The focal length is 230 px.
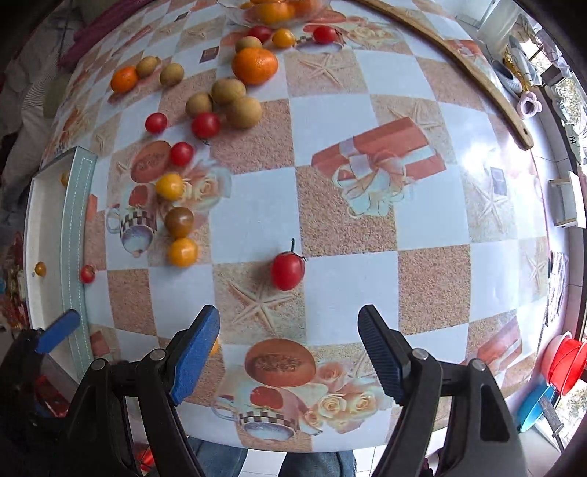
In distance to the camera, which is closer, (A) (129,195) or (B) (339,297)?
(B) (339,297)

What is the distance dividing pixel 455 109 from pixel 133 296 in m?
0.339

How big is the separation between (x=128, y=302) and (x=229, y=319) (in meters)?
0.109

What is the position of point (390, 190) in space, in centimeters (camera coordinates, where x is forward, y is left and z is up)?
(14.1, -7.0, 4.1)

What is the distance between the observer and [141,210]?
16.7 cm

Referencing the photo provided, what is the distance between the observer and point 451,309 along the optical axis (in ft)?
0.437

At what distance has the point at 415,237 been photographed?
0.455 feet

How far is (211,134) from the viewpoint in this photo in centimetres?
14.7

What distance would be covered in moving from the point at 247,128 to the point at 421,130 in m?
0.137

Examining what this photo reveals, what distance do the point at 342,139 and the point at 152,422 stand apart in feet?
0.596

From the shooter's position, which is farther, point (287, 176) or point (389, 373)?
point (287, 176)

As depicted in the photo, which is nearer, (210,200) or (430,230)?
(430,230)

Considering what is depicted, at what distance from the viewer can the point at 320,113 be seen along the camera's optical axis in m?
0.147

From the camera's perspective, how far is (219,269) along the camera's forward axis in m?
0.157

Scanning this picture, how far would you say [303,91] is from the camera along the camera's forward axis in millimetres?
148

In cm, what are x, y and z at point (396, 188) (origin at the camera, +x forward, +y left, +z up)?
(14.0, -7.5, 4.3)

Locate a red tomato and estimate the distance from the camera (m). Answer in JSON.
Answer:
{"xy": [287, 270], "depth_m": 0.132}

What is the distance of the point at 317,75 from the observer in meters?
0.147
